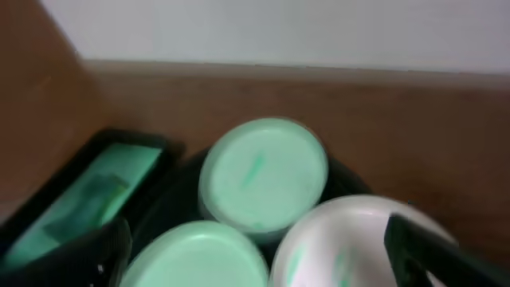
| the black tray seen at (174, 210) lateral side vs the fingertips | left |
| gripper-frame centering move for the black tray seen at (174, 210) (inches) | left: 4.8, then down: 7.4 |
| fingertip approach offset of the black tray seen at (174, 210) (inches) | 9.5 |
